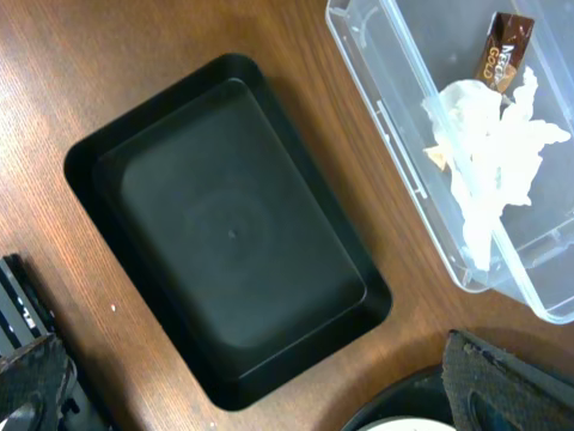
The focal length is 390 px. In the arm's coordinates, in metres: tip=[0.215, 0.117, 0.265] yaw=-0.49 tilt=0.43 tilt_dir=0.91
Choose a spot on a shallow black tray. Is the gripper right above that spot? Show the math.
Shallow black tray: pixel (200, 187)
Going straight down, the gripper lands at: (234, 242)
Offset right in the picture ~ -0.032 m
Offset up in the picture ~ 0.052 m
Picture right, in the arm's axes = (cos(yaw), sin(yaw)) = (cos(-0.49), sin(-0.49)) = (0.882, -0.471)
Picture up, in the arm's axes = (-sin(yaw), cos(yaw)) = (0.471, 0.882)
Move = offset right * picture right + offset up * picture up = -0.032 * (0.882, -0.471) + 0.052 * (0.471, 0.882) = (-0.004, 0.061) m
New position = tip + move = (0.215, 0.117) + (-0.004, 0.061) = (0.211, 0.178) m
Length of the move = sqrt((-0.004)**2 + 0.061**2) = 0.061 m
Lined up (within 0.02 m)? 0.061 >= 0.02, so no
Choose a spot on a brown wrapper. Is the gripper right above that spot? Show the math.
Brown wrapper: pixel (511, 29)
Going straight down, the gripper lands at: (234, 242)
Offset right in the picture ~ 0.253 m
Offset up in the picture ~ 0.199 m
Picture right, in the arm's axes = (cos(yaw), sin(yaw)) = (cos(-0.49), sin(-0.49)) = (0.882, -0.471)
Picture up, in the arm's axes = (-sin(yaw), cos(yaw)) = (0.471, 0.882)
Move = offset right * picture right + offset up * picture up = 0.253 * (0.882, -0.471) + 0.199 * (0.471, 0.882) = (0.317, 0.056) m
New position = tip + move = (0.215, 0.117) + (0.317, 0.056) = (0.532, 0.173) m
Length of the move = sqrt(0.317**2 + 0.056**2) = 0.322 m
Lined up (within 0.02 m)? 0.322 >= 0.02, so no
